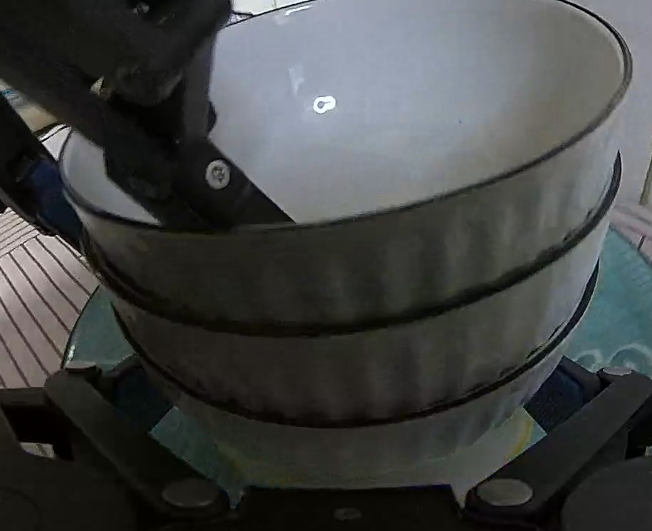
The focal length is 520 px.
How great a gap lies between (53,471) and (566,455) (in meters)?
0.067

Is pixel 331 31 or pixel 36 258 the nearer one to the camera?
pixel 331 31

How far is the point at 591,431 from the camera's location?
2.65 inches

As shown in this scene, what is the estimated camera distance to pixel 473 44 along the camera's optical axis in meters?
0.116

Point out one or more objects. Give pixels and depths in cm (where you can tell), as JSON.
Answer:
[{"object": "teal plate", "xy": [639, 346], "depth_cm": 13.6}, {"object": "lowest bowl", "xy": [354, 432]}]

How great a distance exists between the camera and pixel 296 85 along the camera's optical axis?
0.137m

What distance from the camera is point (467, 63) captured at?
0.119 metres

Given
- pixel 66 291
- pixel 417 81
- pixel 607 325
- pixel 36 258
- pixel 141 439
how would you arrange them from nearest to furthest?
pixel 141 439
pixel 417 81
pixel 607 325
pixel 66 291
pixel 36 258

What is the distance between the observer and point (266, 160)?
13.8 cm

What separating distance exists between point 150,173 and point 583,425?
8.0 centimetres

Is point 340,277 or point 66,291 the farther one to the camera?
point 66,291

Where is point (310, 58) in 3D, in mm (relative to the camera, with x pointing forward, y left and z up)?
(134, 5, 55)

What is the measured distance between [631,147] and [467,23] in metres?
0.187

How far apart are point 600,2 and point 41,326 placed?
32.1cm

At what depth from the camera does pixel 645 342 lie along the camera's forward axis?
0.442 ft

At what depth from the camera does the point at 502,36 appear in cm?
11.0

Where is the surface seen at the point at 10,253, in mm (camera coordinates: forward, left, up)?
(282, 194, 3)

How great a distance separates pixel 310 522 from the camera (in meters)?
0.054
